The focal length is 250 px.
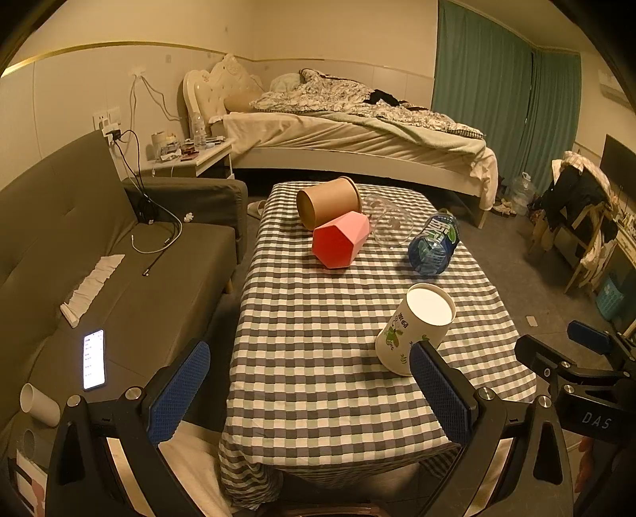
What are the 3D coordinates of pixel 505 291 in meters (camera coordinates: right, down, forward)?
(1.094, 0.105, 1.036)

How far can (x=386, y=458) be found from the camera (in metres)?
0.167

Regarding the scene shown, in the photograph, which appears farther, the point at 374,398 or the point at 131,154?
the point at 131,154

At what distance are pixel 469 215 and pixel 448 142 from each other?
0.695 metres

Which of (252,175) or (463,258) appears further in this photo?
(252,175)

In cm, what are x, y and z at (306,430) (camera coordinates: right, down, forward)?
(-0.2, 14.3, 18.8)

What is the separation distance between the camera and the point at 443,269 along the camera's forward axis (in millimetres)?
322

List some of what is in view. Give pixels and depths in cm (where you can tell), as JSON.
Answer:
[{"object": "lit phone", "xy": [94, 358]}, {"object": "pink faceted cup", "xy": [340, 243], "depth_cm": 32.1}, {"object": "bed", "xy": [358, 131], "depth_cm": 124.1}, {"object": "blue bottle", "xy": [435, 247], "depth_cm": 30.8}, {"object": "sofa", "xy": [119, 278], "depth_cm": 58.3}, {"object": "checked tablecloth", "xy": [318, 358], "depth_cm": 24.5}]

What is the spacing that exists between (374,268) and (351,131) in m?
1.216

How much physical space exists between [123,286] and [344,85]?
202.1 centimetres

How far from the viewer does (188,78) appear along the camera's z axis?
989 millimetres

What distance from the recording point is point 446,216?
358 mm

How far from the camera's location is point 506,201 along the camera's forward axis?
6.062 ft

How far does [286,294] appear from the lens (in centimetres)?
31.3

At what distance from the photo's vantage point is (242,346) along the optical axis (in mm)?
251

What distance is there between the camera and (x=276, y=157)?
1.378m

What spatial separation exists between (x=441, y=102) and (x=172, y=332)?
3293mm

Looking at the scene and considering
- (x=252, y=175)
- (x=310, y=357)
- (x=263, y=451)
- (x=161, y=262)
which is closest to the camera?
(x=263, y=451)
